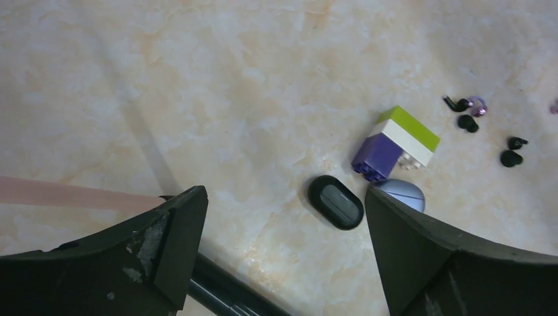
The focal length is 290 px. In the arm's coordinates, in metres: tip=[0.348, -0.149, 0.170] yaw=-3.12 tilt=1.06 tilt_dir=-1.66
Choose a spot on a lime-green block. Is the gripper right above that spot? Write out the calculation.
Lime-green block: at (398, 114)
Spot straight below the gripper: (254, 202)
Offset right in the image ≈ 0.151 m
Offset up in the image ≈ 0.095 m
Image right, in the arm's axes = (cos(yaw), sin(yaw)) = (cos(-3.12), sin(-3.12)) = (-1.000, -0.022)
Image up, in the arm's axes = (-sin(yaw), cos(yaw)) = (0.022, -1.000)
Move = offset right × image right + offset up × image up = 0.151 × (-1.000, -0.022) + 0.095 × (0.022, -1.000) = (-0.149, -0.098) m
Goal = tip + move = (0.348, -0.149) + (-0.149, -0.098) = (0.199, -0.247) m
Length of the move = √((-0.149)² + (-0.098)²) = 0.178 m
Lined up (within 0.02 m)? 0.178 ≥ 0.02, so no
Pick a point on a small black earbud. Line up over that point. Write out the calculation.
Small black earbud: at (510, 158)
Spot straight below the gripper: (254, 202)
Offset right in the image ≈ 0.327 m
Offset up in the image ≈ 0.059 m
Image right, in the arm's axes = (cos(yaw), sin(yaw)) = (cos(-3.12), sin(-3.12)) = (-1.000, -0.022)
Image up, in the arm's axes = (-sin(yaw), cos(yaw)) = (0.022, -1.000)
Move = offset right × image right + offset up × image up = 0.327 × (-1.000, -0.022) + 0.059 × (0.022, -1.000) = (-0.326, -0.066) m
Goal = tip + move = (0.348, -0.149) + (-0.326, -0.066) = (0.022, -0.215) m
Length of the move = √((-0.326)² + (-0.066)²) = 0.333 m
Lined up before moving (within 0.02 m)? 0.333 ≥ 0.02, so no
